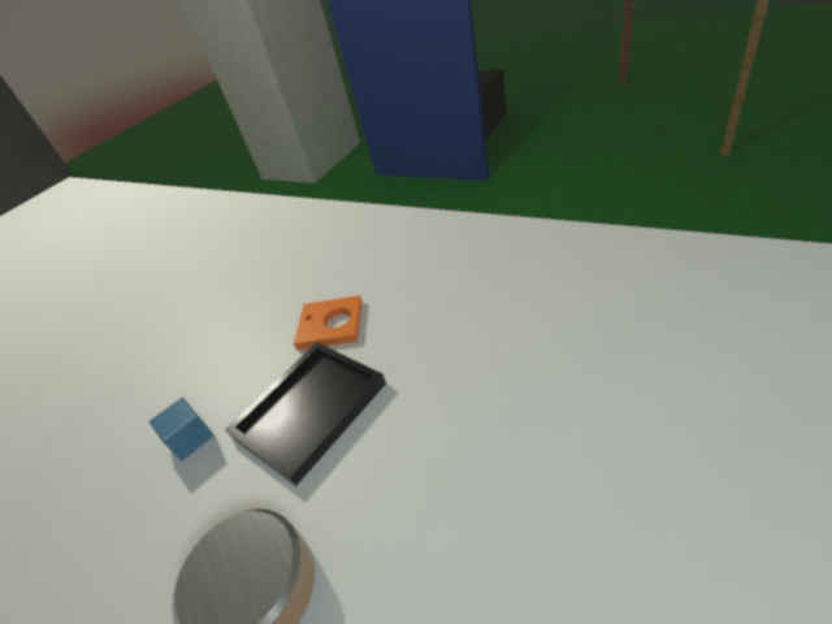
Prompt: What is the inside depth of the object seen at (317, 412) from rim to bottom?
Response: ~0.8 centimetres

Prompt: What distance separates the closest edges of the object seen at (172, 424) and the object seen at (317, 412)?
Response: ~1.8 centimetres

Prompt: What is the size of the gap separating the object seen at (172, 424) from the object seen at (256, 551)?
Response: ~10.3 centimetres

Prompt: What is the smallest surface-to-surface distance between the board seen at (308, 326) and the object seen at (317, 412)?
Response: ~0.6 centimetres

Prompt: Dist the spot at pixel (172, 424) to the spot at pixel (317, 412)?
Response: ~12.3 centimetres

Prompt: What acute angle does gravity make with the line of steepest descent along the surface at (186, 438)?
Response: ~0°

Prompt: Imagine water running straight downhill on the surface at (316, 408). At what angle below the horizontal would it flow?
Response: ~0°

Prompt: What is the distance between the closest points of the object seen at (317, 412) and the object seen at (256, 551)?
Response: ~3.2 centimetres

